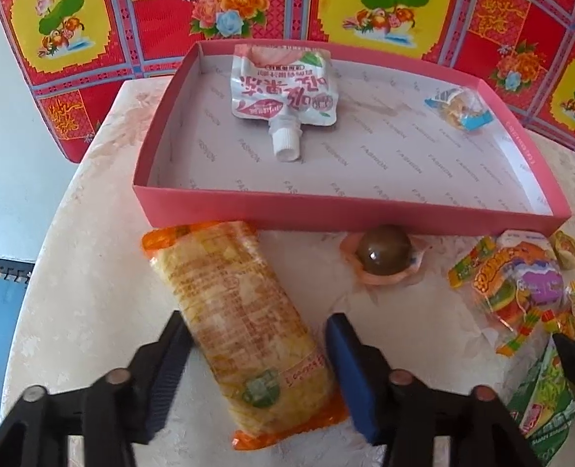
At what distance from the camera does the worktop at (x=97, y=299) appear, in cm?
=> Maybe 11.7 cm.
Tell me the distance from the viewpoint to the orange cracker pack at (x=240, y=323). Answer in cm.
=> It's about 10.2 cm away.
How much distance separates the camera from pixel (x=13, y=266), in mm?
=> It's about 615 mm away.
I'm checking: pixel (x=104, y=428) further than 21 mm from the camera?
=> Yes
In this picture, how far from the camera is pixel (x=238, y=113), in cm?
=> Roughly 17.6 cm from the viewpoint.
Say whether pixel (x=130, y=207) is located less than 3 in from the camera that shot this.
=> No
